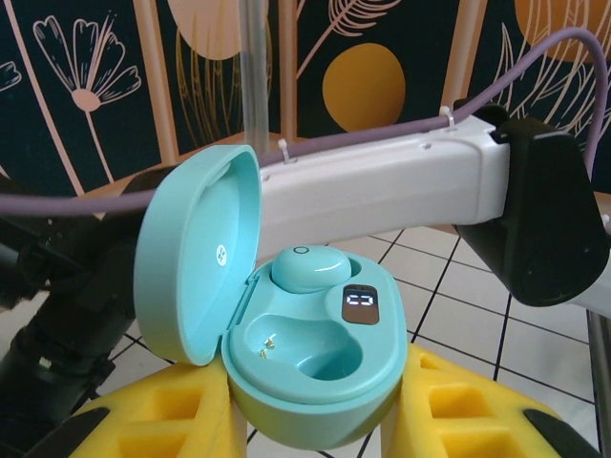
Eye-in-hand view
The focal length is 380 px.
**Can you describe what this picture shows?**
Yellow gripper fingers hold an open teal earbud case with one earbud inside, with a white and black robot arm, a white tiled surface and dark panels with plant designs behind it.

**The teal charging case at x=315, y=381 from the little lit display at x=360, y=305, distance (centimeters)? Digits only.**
2.4

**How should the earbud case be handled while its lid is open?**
Gently, keeping it upright.

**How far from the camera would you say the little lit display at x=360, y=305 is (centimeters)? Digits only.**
8.7

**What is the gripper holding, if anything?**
An open teal earbud case.

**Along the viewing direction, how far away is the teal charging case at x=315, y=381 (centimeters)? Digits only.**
6.8

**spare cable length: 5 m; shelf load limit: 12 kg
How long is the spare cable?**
The spare cable is 5 m long.

